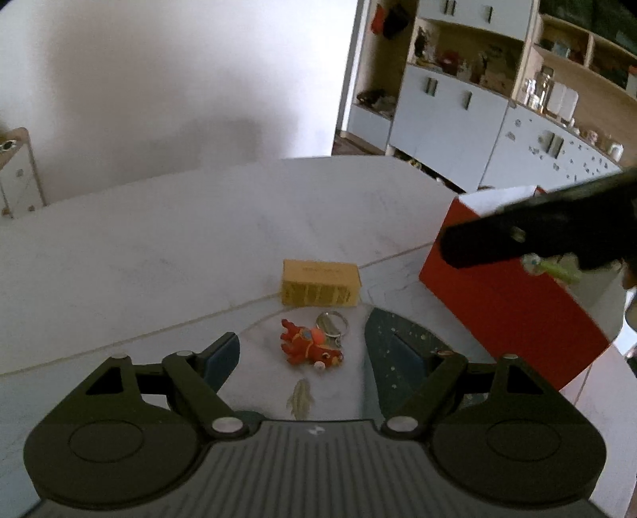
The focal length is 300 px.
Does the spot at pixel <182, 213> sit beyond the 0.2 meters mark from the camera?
Yes.
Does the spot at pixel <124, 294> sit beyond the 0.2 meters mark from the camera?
Yes.
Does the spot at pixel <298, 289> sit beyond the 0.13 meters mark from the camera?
Yes.
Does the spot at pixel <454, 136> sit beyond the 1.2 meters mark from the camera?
Yes.
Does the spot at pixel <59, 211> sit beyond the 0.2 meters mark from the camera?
Yes.
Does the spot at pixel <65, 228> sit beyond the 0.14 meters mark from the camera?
Yes.
